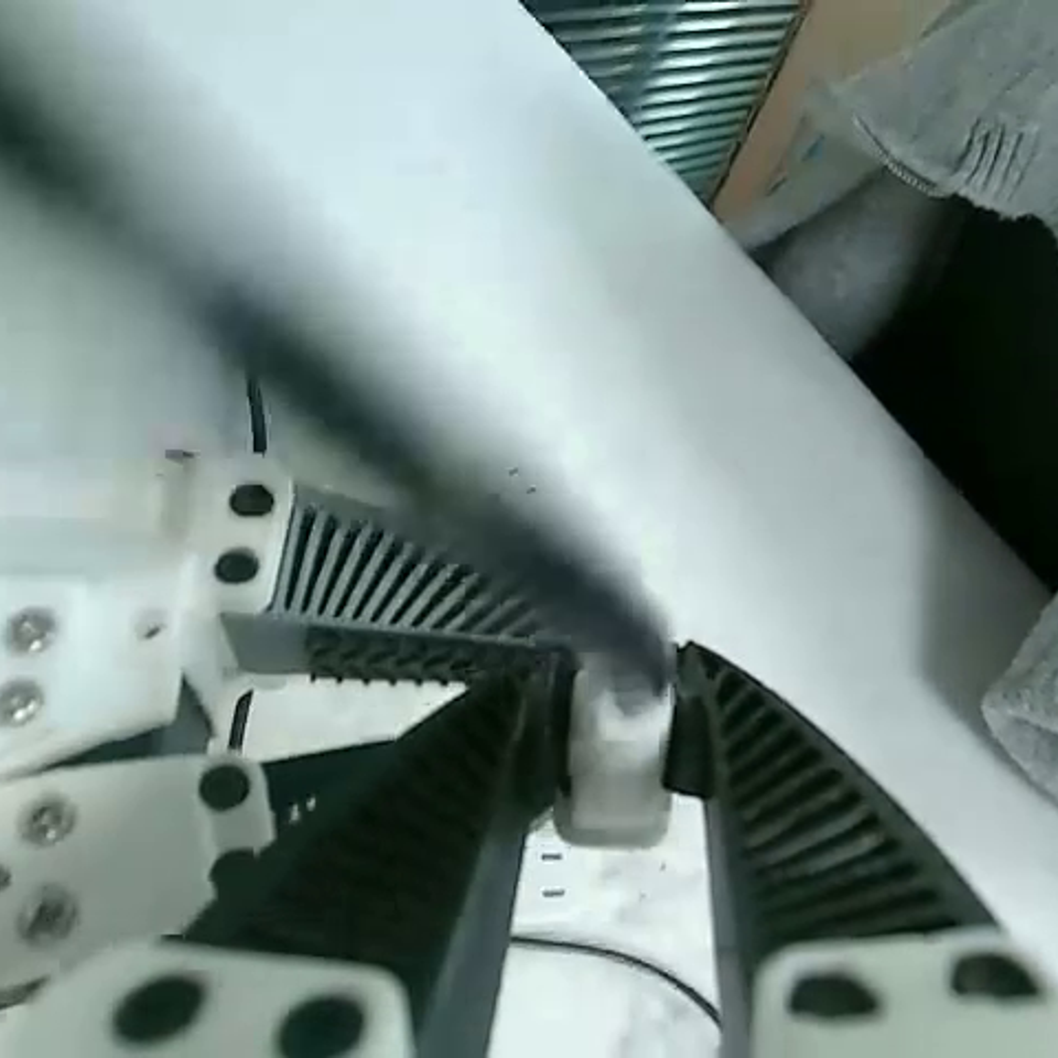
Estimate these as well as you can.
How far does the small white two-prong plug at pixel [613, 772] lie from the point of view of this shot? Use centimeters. Roughly 12.2 centimeters from the viewpoint.
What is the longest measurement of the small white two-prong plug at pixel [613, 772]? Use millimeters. My estimate is 21 millimeters.
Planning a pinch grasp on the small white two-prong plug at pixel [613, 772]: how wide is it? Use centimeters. About 1.2 centimeters across.
